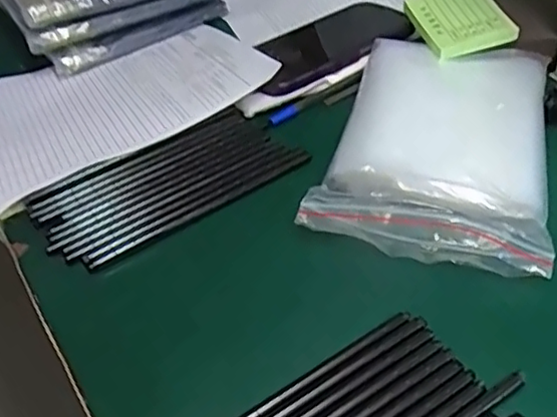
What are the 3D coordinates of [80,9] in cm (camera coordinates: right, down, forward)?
(-18.9, -19.1, 62.0)

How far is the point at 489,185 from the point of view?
393 mm

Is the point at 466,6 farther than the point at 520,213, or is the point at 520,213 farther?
the point at 466,6

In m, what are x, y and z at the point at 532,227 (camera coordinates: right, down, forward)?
(0.157, 0.011, 0.389)

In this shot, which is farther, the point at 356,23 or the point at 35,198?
the point at 356,23

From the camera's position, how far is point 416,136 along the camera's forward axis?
0.437m

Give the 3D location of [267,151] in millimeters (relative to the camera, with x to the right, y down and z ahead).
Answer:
(-8, -44, 494)

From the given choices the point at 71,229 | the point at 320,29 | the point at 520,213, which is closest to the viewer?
the point at 520,213

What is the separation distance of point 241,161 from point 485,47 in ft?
0.731

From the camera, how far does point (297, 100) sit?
1.763 feet

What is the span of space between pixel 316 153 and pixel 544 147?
6.46 inches

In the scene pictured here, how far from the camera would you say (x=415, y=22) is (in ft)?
1.881

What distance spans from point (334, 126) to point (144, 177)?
15.2 centimetres

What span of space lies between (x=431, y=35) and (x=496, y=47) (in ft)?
0.188

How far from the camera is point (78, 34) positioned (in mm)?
633

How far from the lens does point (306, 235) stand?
1.395ft

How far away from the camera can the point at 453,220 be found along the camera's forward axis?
0.373m

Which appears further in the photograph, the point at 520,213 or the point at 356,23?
the point at 356,23

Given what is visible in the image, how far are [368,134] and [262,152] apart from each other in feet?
0.294

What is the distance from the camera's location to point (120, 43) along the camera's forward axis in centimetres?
65.2

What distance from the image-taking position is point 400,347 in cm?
34.5

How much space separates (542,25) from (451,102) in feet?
0.463

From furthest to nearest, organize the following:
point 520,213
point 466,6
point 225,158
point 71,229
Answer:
point 466,6 > point 225,158 > point 71,229 > point 520,213
